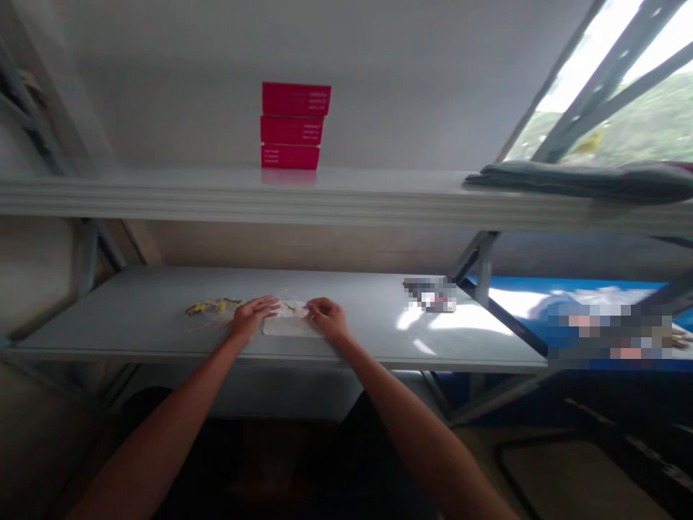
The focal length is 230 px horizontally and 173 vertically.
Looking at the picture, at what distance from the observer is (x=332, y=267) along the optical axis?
1131mm

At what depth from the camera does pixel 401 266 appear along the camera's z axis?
1184 mm

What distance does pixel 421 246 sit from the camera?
1164 millimetres

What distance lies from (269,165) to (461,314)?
1.103 m

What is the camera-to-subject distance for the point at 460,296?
80.8cm

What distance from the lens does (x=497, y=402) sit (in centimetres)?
69.2

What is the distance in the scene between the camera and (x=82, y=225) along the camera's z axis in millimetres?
506

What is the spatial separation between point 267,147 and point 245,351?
54.6cm

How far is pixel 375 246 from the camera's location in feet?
3.674

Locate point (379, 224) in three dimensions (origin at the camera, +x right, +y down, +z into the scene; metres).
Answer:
(0.034, -0.054, 0.279)

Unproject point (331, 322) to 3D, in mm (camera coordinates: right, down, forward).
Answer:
(-34, 171, 483)

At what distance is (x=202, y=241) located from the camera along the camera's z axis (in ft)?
2.797

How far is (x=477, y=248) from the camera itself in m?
0.831

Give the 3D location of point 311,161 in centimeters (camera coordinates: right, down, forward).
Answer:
(-6.6, -24.1, 42.0)

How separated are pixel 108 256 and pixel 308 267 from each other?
2.528 ft
